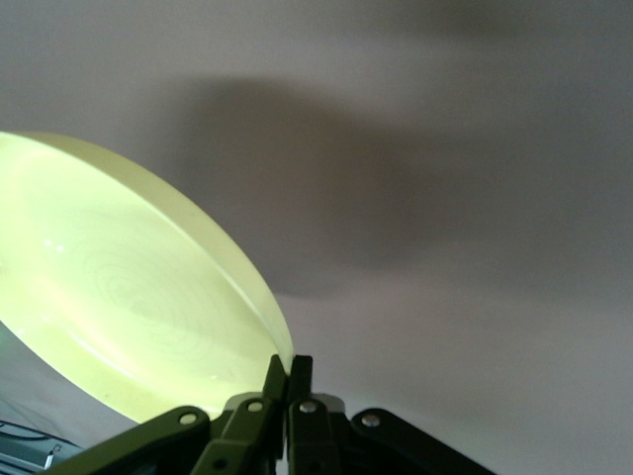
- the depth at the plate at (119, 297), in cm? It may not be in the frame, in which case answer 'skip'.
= 18
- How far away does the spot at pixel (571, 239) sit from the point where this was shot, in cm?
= 25
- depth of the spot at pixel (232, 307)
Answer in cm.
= 16
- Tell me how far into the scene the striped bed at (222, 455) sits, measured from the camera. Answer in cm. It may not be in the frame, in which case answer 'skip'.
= skip
